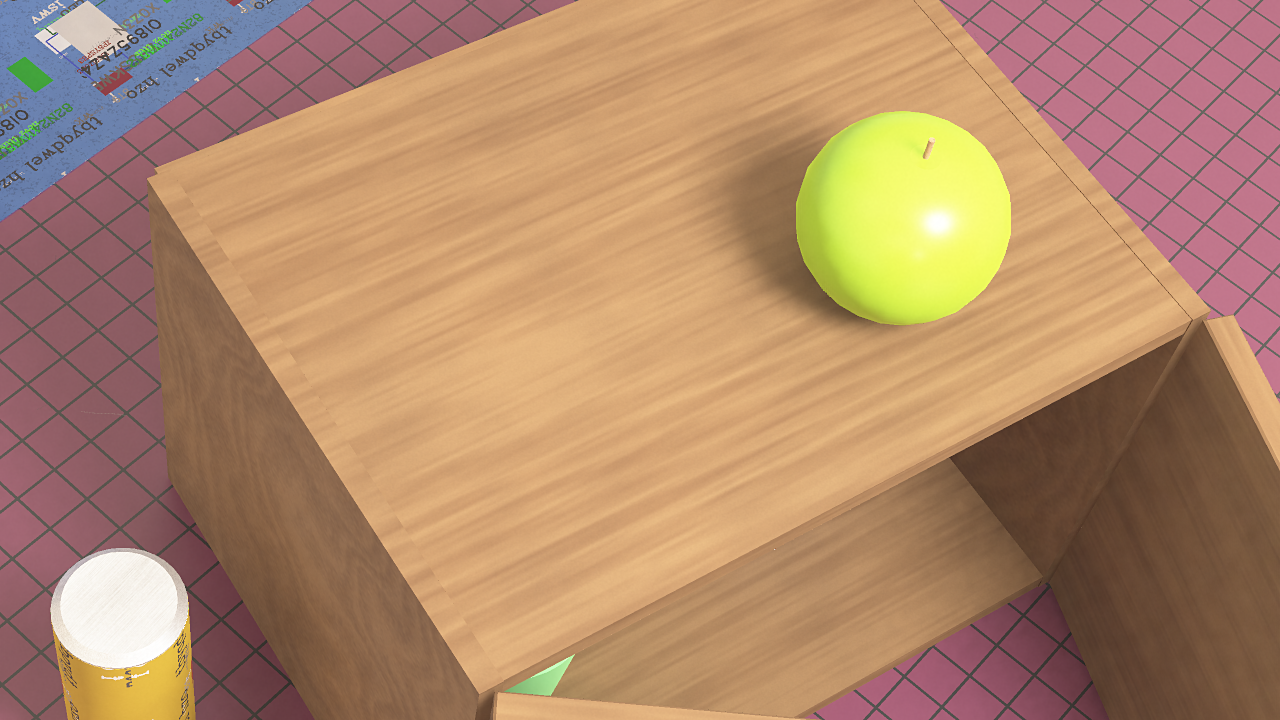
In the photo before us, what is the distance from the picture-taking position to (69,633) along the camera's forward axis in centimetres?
90.6

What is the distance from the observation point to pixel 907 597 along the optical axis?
1106 millimetres

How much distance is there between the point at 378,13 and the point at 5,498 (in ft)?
1.158

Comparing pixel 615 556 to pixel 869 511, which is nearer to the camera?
pixel 615 556

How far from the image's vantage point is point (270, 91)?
1.237m

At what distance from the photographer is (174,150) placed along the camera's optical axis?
1207mm

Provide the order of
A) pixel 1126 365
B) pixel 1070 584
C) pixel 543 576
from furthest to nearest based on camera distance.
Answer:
pixel 1070 584, pixel 1126 365, pixel 543 576

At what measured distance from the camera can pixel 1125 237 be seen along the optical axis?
96.0 centimetres

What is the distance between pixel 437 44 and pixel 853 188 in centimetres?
45.7

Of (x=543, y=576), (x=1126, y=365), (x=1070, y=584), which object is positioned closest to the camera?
(x=543, y=576)

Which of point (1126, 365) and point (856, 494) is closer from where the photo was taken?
point (856, 494)

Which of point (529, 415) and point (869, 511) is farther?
point (869, 511)

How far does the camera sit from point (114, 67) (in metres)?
2.358

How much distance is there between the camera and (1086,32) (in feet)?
4.392

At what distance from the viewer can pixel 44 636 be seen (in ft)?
3.439

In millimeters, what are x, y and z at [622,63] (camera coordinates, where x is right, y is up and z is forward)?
(-7, 124, 977)

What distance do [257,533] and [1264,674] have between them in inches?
16.62

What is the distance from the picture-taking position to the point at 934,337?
920 millimetres

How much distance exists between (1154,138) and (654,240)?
1.552 ft

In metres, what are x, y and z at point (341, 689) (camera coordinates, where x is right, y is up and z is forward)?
(-0.125, -0.138, 0.978)

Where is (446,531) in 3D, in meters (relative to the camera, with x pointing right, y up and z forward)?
(-0.070, -0.062, 0.843)

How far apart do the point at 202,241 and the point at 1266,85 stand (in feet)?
2.272

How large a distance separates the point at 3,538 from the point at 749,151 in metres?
0.393
